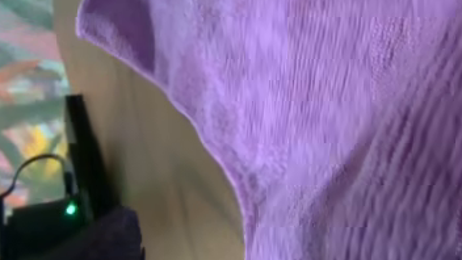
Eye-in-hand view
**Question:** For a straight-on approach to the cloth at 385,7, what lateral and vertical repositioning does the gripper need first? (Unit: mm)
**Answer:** right 25 mm / up 44 mm

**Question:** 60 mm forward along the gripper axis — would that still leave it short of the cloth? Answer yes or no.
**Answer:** no

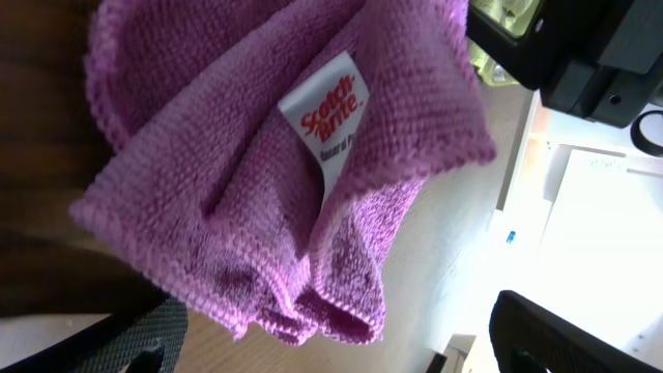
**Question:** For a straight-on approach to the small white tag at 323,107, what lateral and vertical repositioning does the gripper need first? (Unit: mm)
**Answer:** left 2 mm / up 53 mm

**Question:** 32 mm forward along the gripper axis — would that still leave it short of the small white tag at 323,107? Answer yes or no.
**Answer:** no

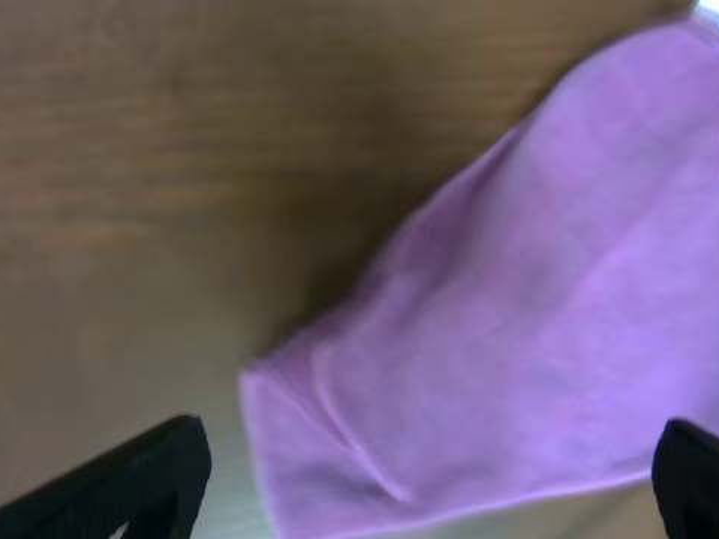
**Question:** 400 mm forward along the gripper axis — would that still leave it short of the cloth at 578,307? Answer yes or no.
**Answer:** no

